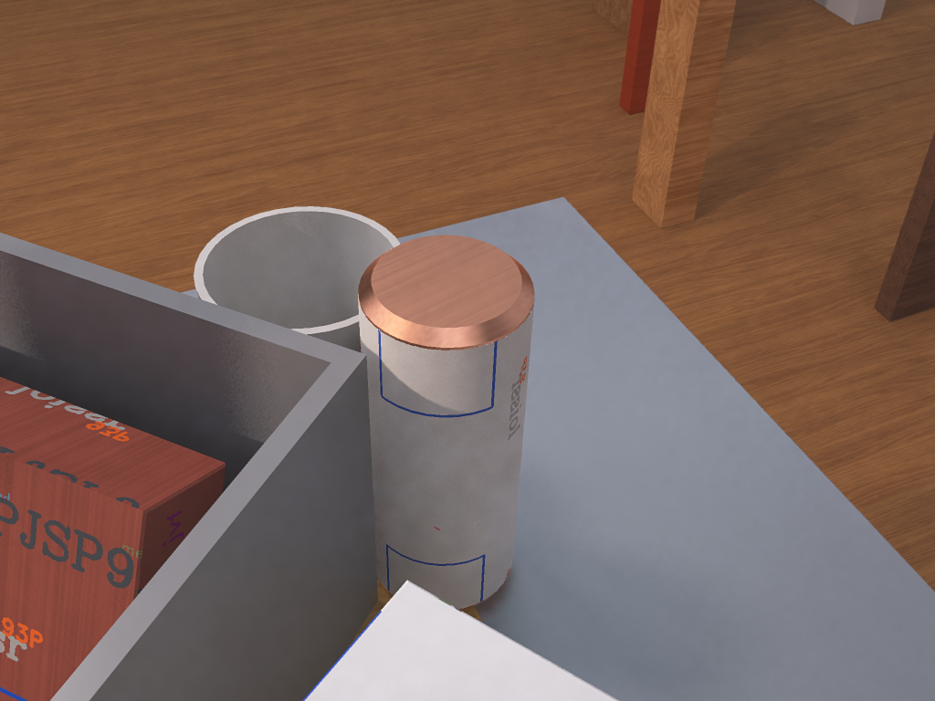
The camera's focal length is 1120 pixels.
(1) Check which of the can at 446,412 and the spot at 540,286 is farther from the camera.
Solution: The spot at 540,286
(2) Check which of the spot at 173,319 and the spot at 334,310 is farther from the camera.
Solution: The spot at 334,310
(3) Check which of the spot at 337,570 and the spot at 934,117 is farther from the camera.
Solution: The spot at 934,117
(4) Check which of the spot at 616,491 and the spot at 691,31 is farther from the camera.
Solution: The spot at 691,31
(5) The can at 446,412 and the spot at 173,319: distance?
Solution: 0.090 metres
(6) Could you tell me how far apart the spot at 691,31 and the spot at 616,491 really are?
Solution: 1.227 metres
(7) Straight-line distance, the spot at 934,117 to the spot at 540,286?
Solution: 1.758 metres
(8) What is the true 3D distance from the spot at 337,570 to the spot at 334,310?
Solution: 0.111 metres
